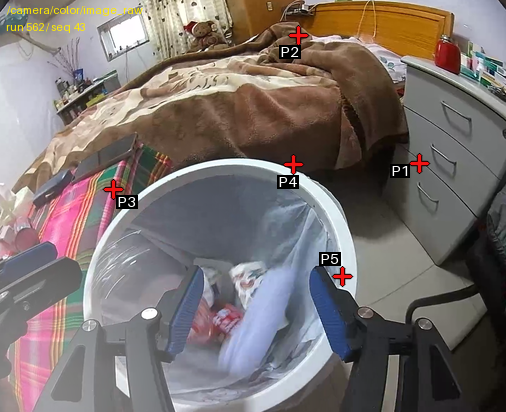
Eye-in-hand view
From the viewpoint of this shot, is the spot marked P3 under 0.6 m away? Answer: Yes
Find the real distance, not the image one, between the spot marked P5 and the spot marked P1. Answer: Roughly 0.635 m
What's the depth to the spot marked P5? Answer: Roughly 0.123 m
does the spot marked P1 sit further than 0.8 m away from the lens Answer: No
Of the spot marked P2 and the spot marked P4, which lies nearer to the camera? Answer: The spot marked P4
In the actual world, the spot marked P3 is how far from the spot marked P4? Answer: Roughly 0.439 m
